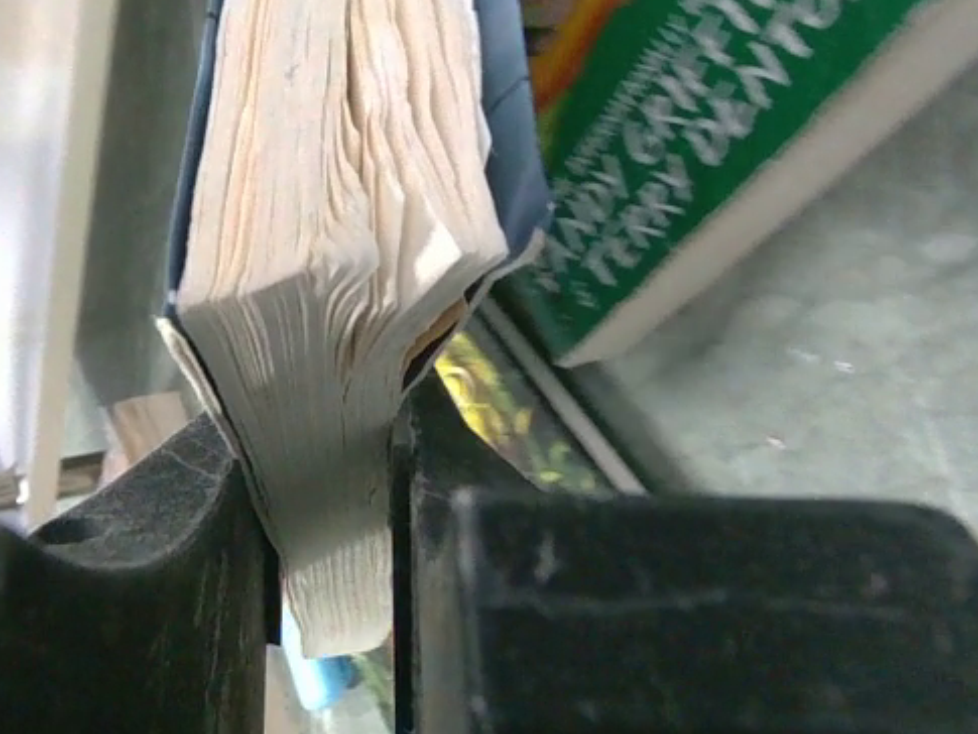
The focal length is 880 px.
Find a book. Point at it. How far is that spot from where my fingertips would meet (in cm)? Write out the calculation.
Where the fingertips would meet: at (353, 372), depth: about 14.9 cm
Book: at (361, 204), depth: about 7.9 cm
Forward = object depth - fingertip depth = 7.9 - 14.9 = -7.0 cm
Right of the fingertips: about 0.3 cm
Down from the fingertips: about -2.4 cm
Straight-line distance = sqrt(forward^2 + right^2 + down^2) = sqrt((-7.0)^2 + 0.3^2 + (-2.4)^2) = 7.4 cm
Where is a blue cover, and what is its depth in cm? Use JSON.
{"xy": [517, 164], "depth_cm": 8.6}
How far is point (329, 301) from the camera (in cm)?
7.9
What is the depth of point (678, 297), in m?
0.20
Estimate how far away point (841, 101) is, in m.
0.15
